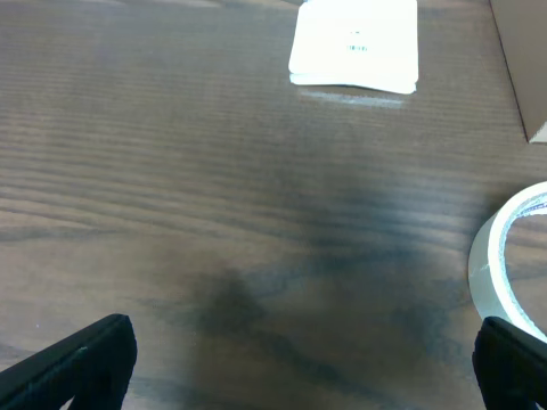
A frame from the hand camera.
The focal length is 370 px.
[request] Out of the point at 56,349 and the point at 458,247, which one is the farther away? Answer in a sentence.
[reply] That would be the point at 458,247.
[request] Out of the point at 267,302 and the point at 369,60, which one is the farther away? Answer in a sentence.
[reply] That would be the point at 369,60.
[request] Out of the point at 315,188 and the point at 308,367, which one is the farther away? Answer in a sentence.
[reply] That would be the point at 315,188.
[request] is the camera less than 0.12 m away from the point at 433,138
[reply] Nope.
